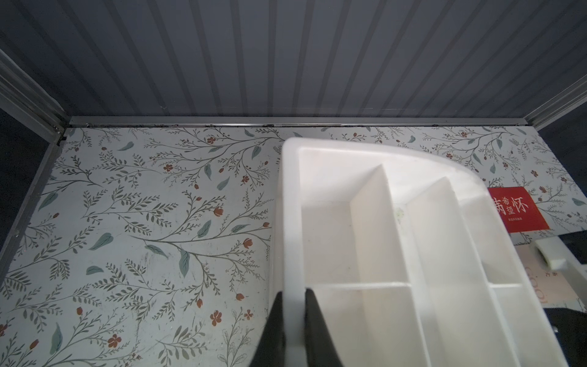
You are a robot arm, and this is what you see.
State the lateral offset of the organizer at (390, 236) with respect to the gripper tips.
0.068m right, more or less.
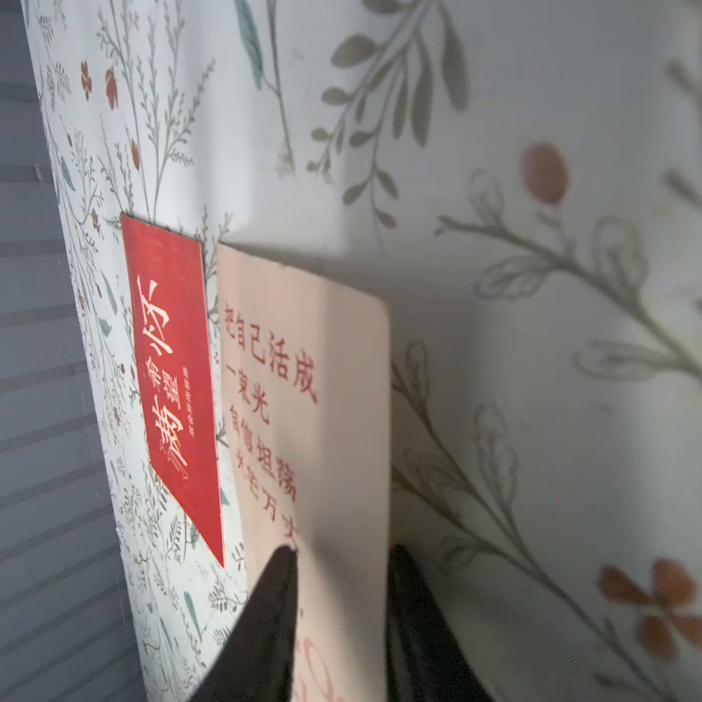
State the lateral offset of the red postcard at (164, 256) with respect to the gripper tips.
0.074m left, more or less.
